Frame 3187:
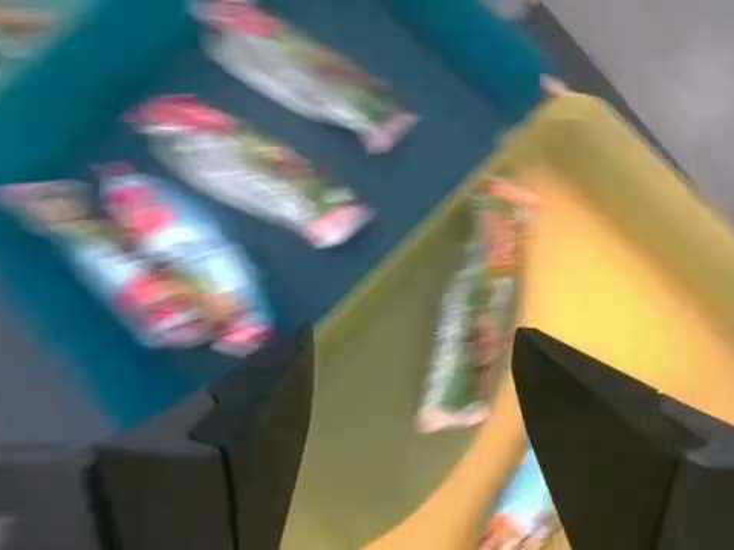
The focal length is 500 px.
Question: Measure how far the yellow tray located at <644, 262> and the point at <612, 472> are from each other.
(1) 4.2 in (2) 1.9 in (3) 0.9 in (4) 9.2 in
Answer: (4)

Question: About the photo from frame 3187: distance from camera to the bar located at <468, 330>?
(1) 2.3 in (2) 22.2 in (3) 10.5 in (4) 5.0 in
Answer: (3)

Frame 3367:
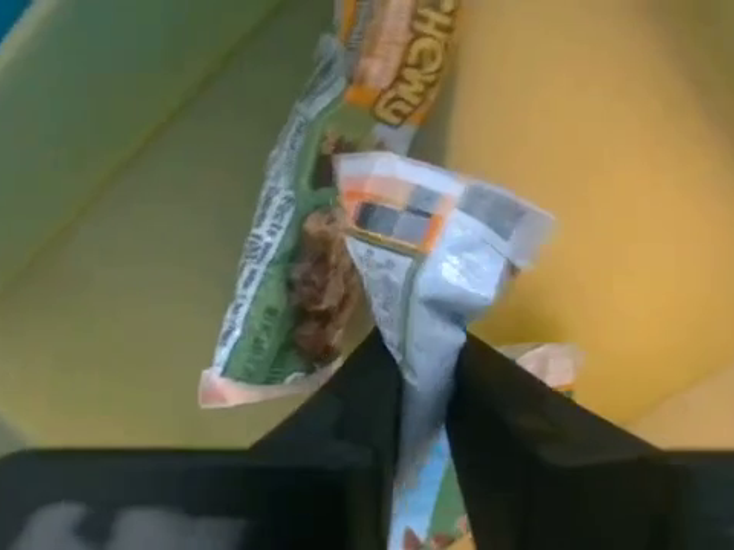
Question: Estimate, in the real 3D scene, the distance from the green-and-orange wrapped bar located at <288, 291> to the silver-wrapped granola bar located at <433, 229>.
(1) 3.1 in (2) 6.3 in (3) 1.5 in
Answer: (3)

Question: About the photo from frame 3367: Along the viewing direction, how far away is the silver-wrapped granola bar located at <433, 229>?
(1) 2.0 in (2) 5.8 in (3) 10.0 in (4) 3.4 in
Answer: (4)

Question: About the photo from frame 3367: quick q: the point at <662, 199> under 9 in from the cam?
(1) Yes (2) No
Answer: (1)

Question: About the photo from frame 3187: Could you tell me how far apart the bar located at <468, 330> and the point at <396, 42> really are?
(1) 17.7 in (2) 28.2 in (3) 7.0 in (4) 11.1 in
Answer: (3)

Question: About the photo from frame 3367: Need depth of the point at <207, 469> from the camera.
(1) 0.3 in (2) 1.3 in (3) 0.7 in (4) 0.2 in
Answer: (2)

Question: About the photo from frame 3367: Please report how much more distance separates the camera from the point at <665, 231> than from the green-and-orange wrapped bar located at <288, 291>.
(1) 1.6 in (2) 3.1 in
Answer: (1)

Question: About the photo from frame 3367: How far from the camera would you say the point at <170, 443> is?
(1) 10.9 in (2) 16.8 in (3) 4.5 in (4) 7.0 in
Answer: (4)

